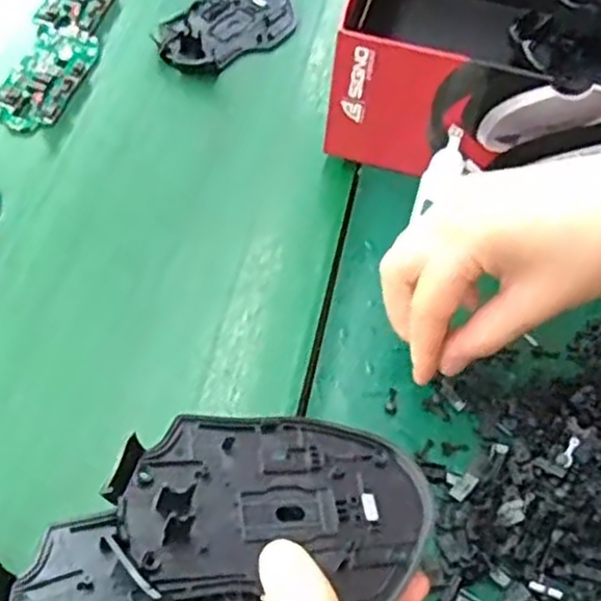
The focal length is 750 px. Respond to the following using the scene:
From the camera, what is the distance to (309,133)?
50.1cm

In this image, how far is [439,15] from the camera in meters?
0.585

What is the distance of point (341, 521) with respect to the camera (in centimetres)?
26.8

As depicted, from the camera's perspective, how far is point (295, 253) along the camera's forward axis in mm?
444

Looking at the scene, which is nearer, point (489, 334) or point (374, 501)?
point (374, 501)

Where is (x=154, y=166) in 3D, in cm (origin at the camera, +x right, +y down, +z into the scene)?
(-9.2, -8.3, 46.9)

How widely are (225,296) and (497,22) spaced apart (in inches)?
12.61

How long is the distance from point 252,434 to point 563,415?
174 millimetres

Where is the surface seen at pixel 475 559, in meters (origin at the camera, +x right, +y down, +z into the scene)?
(0.076, 0.114, 0.329)

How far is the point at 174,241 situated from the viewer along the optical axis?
431 mm

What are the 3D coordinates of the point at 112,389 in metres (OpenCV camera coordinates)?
(-0.099, 0.047, 0.386)

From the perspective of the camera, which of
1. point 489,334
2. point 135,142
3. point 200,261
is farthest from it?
point 135,142

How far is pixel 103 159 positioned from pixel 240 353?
0.549 feet

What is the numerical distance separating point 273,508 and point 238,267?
0.194 m

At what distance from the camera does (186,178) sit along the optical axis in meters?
0.465

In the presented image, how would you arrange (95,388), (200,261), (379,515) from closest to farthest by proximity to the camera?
(379,515), (95,388), (200,261)

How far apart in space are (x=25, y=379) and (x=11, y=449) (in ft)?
0.131

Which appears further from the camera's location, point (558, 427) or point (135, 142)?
point (135, 142)

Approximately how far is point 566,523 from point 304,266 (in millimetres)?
193

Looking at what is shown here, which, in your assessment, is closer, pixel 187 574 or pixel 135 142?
pixel 187 574

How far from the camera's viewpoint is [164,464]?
0.861 ft

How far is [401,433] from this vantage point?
0.374m

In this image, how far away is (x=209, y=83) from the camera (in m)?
0.524
